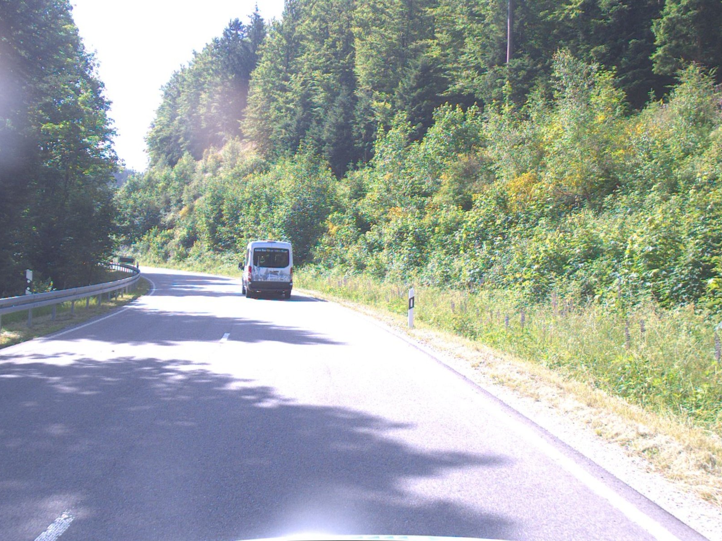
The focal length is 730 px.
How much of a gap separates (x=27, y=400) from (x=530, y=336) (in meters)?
10.2

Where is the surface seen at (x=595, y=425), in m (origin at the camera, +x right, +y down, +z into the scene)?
(2.31, 1.46, 7.24)

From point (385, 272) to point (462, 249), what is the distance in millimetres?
11053

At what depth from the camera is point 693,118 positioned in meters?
32.3

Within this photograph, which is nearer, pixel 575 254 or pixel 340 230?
pixel 575 254

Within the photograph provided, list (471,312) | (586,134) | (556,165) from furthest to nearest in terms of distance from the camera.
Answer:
(556,165)
(586,134)
(471,312)

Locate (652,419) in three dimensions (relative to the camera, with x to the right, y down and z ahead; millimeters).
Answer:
(3239, 1578, 8180)

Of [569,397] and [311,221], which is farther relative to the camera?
[311,221]

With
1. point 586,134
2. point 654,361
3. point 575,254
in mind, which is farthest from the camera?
point 586,134

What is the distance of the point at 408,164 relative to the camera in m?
44.6

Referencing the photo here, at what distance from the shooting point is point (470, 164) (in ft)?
123

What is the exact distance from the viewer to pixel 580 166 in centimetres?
2756

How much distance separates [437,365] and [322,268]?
40694 millimetres

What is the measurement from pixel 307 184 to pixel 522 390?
54.6m

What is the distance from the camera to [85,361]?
461 inches

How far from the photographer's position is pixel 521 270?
23079mm

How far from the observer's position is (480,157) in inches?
1486

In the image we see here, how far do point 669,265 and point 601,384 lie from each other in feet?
19.5

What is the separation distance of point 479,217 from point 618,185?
6.78 metres

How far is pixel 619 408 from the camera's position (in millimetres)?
8052

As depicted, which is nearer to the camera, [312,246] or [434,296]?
[434,296]

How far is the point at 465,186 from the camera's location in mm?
37825

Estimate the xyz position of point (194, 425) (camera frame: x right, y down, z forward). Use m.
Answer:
(-1.63, 1.44, 7.09)
